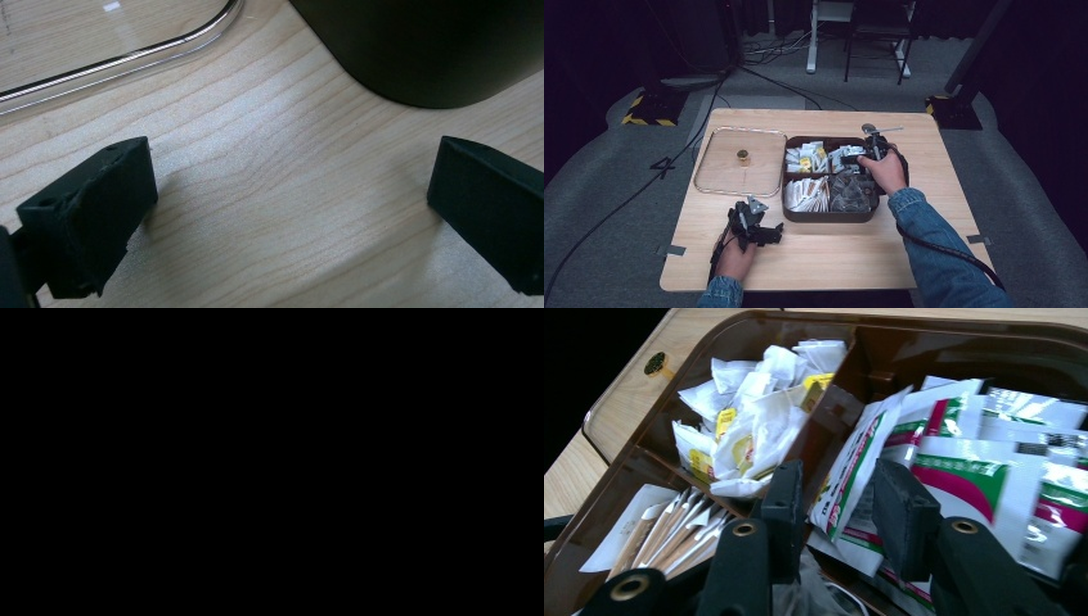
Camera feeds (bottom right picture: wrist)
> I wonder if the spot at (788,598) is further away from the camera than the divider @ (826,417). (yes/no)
no
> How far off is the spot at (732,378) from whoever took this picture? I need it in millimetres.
214 millimetres
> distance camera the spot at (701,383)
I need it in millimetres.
221 millimetres
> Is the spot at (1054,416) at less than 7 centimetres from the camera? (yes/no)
no
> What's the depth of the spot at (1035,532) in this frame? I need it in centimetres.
9.8 centimetres
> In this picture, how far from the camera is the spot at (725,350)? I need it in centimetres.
22.5 centimetres
